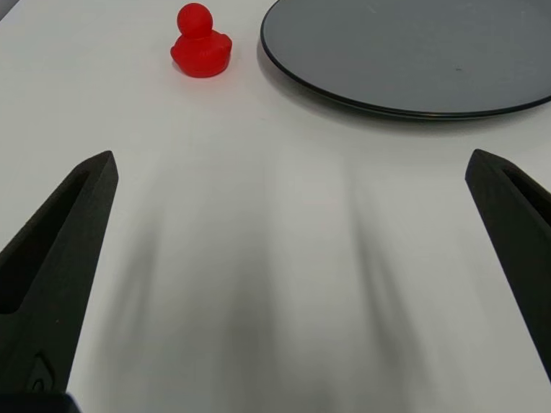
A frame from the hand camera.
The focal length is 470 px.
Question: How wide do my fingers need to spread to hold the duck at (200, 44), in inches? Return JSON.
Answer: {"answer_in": 1.5}

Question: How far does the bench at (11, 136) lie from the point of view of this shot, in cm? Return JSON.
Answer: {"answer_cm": 30.8}

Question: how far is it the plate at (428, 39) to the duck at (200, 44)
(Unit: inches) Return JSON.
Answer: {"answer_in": 6.7}

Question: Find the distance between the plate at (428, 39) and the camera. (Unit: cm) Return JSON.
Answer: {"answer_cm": 34.8}

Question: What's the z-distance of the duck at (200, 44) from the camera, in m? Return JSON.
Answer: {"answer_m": 0.334}

